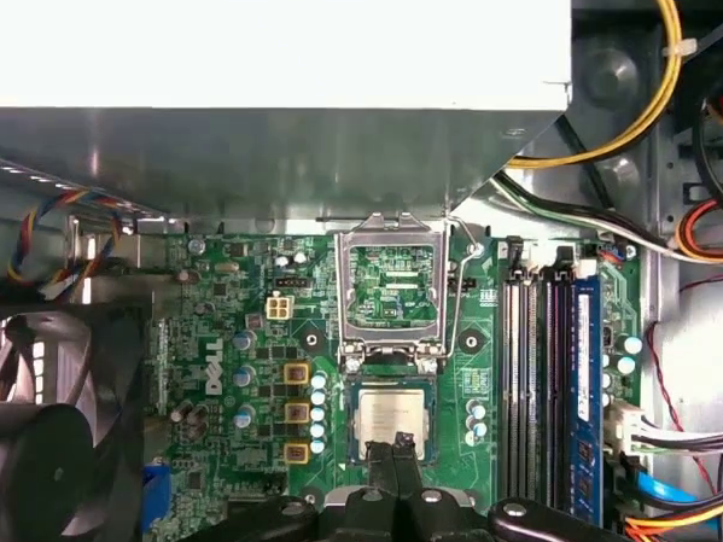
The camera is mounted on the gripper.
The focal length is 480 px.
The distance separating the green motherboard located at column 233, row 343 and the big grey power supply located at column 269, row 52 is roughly 6.2 inches.
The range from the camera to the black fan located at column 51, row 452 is 5.0 inches.
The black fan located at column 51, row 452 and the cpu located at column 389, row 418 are 5.3 inches apart.
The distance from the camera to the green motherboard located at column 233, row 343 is 8.7 inches.
